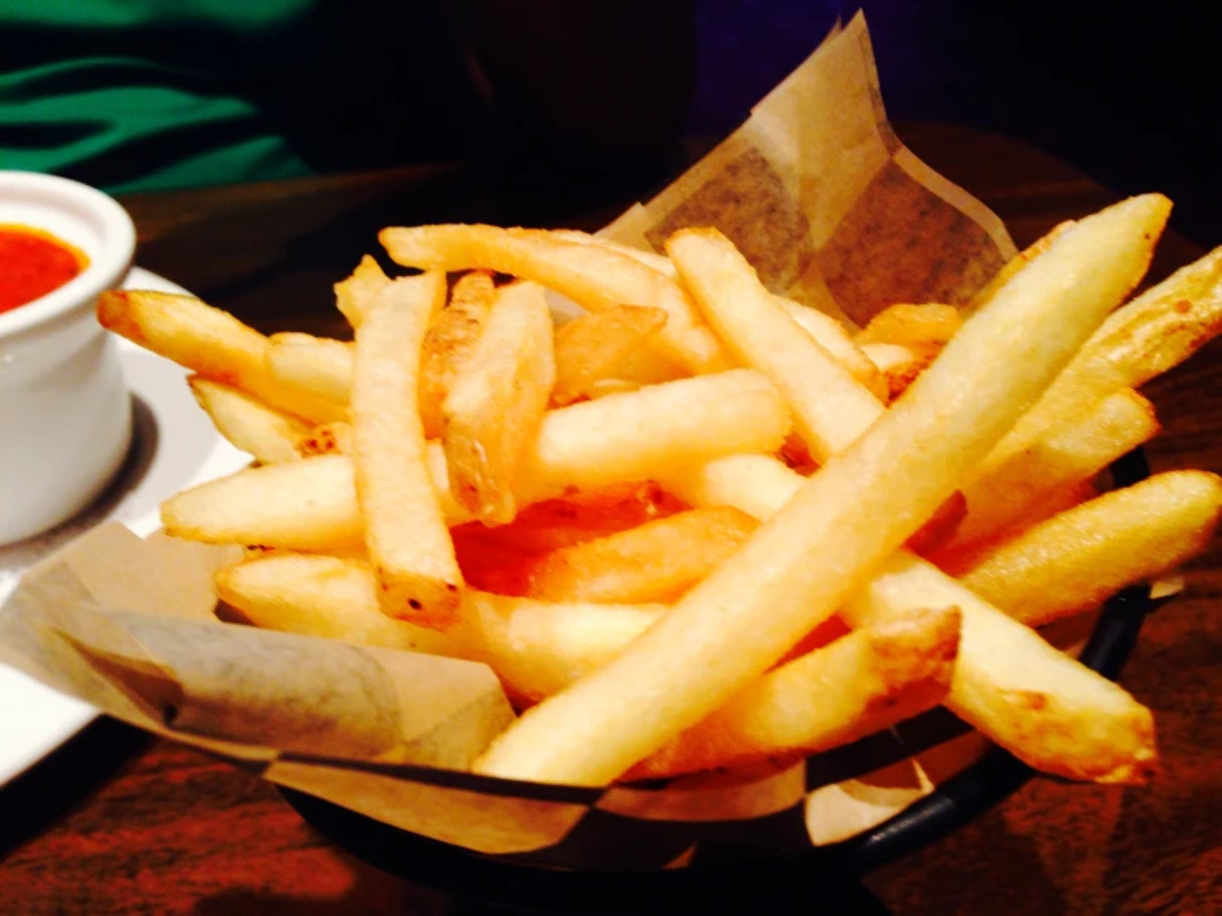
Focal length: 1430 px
Q1. what is distance of the black wire basket to the camera
Report lengths in inches.
A1. 9

Q2. Compute the depth of the french fry near (847, 523) in camera coordinates. Report lengths in inches.
A2. 9

Q3. how far the black wire basket near (731, 860) from the french fry near (847, 523)
Report lengths in inches.
A3. 2

Q4. Looking at this photo, is pixel (587, 432) or pixel (376, 705) farther from where the picture was taken?
A4. pixel (587, 432)

